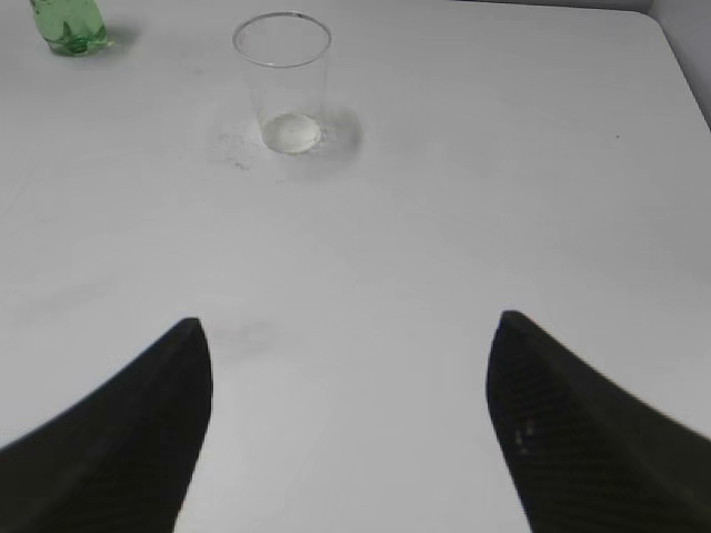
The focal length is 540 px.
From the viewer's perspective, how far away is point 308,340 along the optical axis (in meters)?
0.355

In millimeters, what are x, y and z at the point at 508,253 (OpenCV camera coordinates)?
(111, 5, 403)

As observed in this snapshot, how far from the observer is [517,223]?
42.1 centimetres

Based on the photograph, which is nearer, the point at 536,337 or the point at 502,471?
the point at 536,337

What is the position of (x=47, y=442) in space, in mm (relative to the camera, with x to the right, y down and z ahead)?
(-41, 26, 72)

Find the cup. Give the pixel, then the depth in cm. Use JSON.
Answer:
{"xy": [281, 81], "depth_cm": 41.1}

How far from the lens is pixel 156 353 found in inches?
3.86

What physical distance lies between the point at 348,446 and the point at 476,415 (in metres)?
0.078

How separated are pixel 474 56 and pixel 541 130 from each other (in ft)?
0.407

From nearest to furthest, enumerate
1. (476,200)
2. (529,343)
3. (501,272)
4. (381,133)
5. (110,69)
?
(529,343)
(501,272)
(476,200)
(381,133)
(110,69)

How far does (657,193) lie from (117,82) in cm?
49.2

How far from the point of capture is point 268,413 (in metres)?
0.326

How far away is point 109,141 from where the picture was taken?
47.4cm

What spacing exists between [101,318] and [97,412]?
314 millimetres

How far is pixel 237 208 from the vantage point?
42.7cm

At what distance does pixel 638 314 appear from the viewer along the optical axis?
372 mm

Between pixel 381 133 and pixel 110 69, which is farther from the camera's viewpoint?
pixel 110 69

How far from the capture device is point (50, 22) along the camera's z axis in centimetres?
52.7
